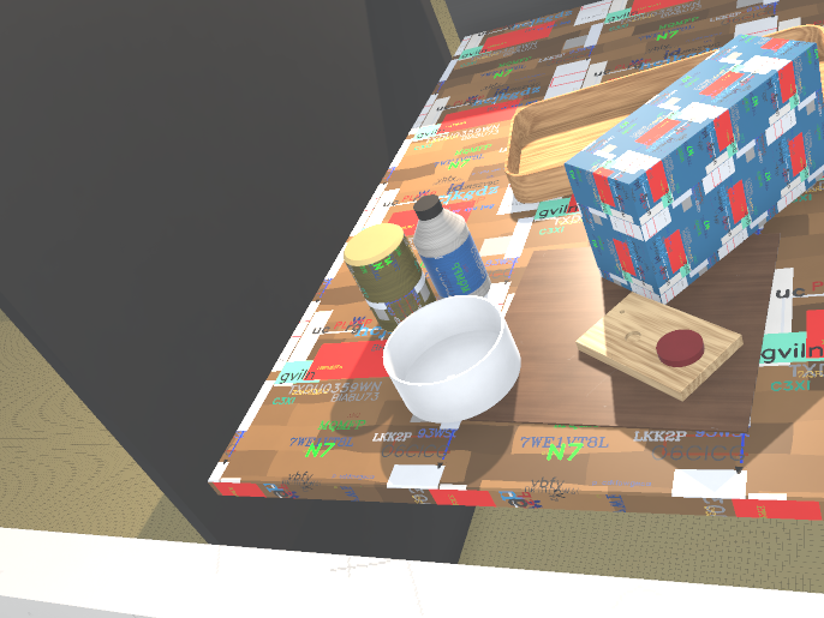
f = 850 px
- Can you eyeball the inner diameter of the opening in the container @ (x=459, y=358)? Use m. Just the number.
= 0.125
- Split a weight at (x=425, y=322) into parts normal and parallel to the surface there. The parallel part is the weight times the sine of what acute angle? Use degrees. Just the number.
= 90
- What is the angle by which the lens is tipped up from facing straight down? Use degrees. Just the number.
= 56
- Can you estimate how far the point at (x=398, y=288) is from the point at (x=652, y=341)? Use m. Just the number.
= 0.286
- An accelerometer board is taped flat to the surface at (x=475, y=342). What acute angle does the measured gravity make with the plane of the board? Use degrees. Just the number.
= 90
